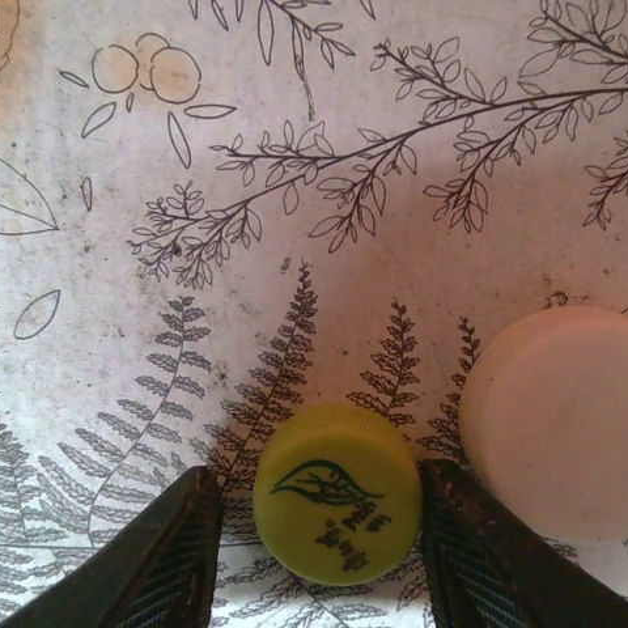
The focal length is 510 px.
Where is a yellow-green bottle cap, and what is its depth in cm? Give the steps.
Location: (338, 500)
Edge pixels: (338, 404), (338, 584)
Size in the image = 584 - 404 = 180 px
Real size ~ 3.0 cm
Distance = focal length * real size / size in the image = 510 * 3.0 / 180 = 8.5 cm
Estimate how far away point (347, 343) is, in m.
0.093
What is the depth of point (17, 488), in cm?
9.9
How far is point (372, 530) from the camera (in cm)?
8.4
